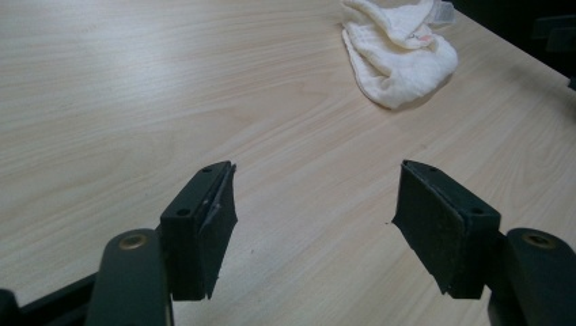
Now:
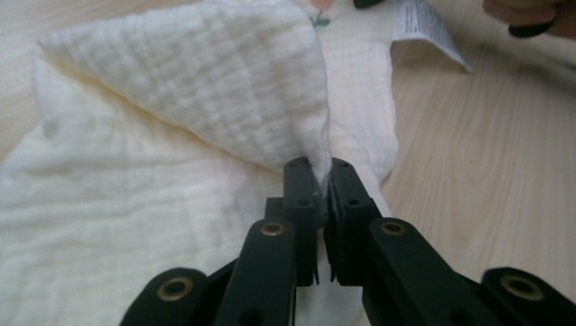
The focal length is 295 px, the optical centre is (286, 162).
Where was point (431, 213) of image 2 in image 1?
[512, 168]
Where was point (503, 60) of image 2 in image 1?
[571, 122]
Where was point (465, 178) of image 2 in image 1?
[533, 163]
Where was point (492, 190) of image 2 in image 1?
[549, 173]
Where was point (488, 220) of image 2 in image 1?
[544, 183]
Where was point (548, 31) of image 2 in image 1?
out of view
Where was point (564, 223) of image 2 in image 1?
out of view
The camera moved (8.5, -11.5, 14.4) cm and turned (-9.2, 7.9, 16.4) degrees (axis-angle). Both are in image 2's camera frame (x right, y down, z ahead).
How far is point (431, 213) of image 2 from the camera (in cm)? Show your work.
Match in image 1: (512, 168)
Lens distortion: small
Without the rotation = (512, 168) rotated by (9.2, -7.9, -16.4) degrees = (445, 68)
Shift in y = 68 - 213 = -145 px
Pixels from centre = 68 - 162 = -94 px
Depth = (focal length × move down - pixels from centre × move ahead) / shift = (295 × (-11.5) - (-94) × 14.4) / (-145) = (-3392.5 - (-1353.6)) / (-145) = -2038.9 / (-145) = 14.1 cm
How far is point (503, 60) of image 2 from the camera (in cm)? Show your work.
Match in image 1: (571, 122)
Lens distortion: small
Without the rotation = (571, 122) rotated by (9.2, -7.9, -16.4) degrees = (487, 10)
Shift in y = 10 - 60 = -50 px
Pixels from centre = 10 - 162 = -152 px
Depth = (focal length × move down - pixels from centre × move ahead) / shift = (295 × (-11.5) - (-152) × 14.4) / (-50) = (-3392.5 - (-2188.8)) / (-50) = -1203.7 / (-50) = 24.1 cm
